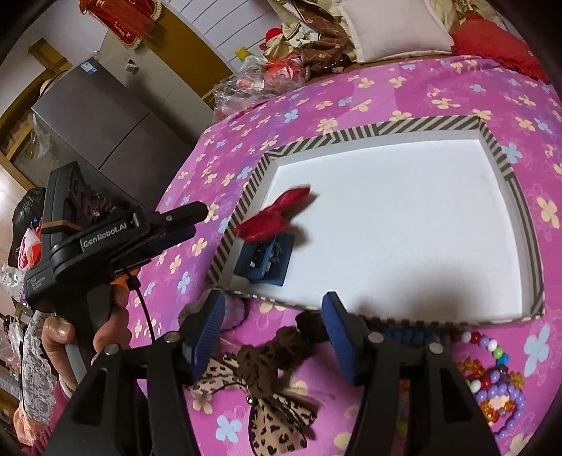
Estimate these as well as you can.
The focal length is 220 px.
**Question:** Give the depth of the spot at pixel 403,269 relative to the camera.
**Answer:** ~15.9 centimeters

**Question:** does the camera sit more than 20 centimeters from the spot at pixel 429,290
True or false?
**Answer:** false

**Question:** What's the length of the vector from the spot at pixel 183,154 to the spot at pixel 248,166?
**Answer:** ~112.1 centimeters

**Question:** Please tell me the depth of the spot at pixel 248,166 as seen from the camera.
**Answer:** ~42.6 centimeters

